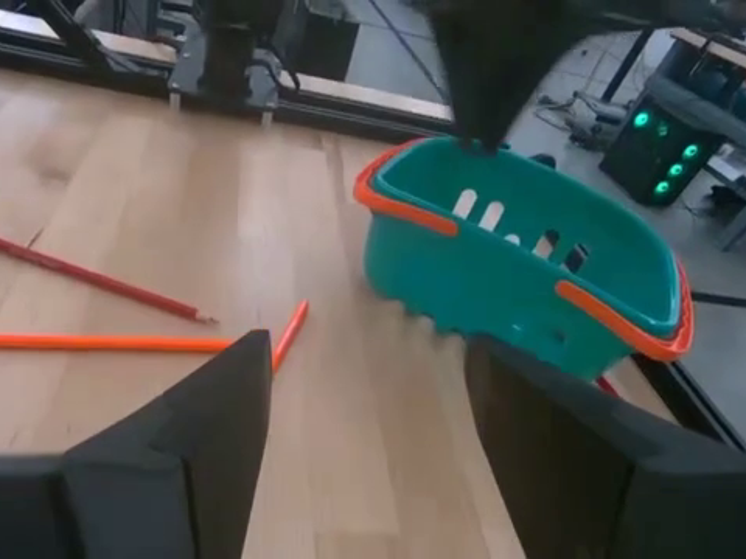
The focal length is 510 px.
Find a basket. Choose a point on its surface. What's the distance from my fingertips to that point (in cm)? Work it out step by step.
Where the fingertips would meet: pixel (362, 364), depth ≈ 10.9 cm
Basket: pixel (507, 253), depth ≈ 30.8 cm
Forward = object depth - fingertip depth = 30.8 - 10.9 = 19.9 cm
Right of the fingertips ≈ 10.7 cm
Down from the fingertips ≈ -3.3 cm
Straight-line distance = √(forward² + right² + down²) = √(19.9² + 10.7² + (-3.3)²) = 22.8 cm
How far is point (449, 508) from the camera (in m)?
0.279
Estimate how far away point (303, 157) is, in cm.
56.2
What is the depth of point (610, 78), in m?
3.577
